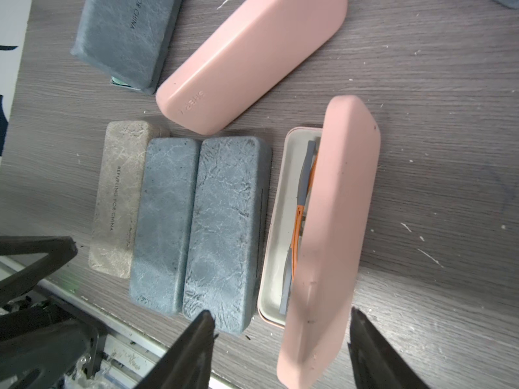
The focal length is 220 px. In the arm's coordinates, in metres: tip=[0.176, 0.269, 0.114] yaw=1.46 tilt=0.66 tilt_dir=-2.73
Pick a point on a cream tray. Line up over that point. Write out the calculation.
Cream tray: pixel (278, 235)
Where the gripper would land: (304, 301)
Error right in the picture ≈ -0.042 m
Error up in the picture ≈ 0.027 m
Picture right, in the arm's axes = (cos(yaw), sin(yaw)) = (cos(1.46), sin(1.46)) = (0.111, 0.994)
Picture up, in the arm's axes = (-sin(yaw), cos(yaw)) = (-0.994, 0.111)
Move = error right * picture right + error up * picture up = -0.042 * (0.111, 0.994) + 0.027 * (-0.994, 0.111) = (-0.032, -0.039) m
New position = tip + move = (0.176, 0.269) + (-0.032, -0.039) = (0.144, 0.230) m
Distance to move = sqrt((-0.032)^2 + (-0.039)^2) = 0.050 m
Lined up before the move (within 0.02 m)? 0.050 >= 0.02, so no
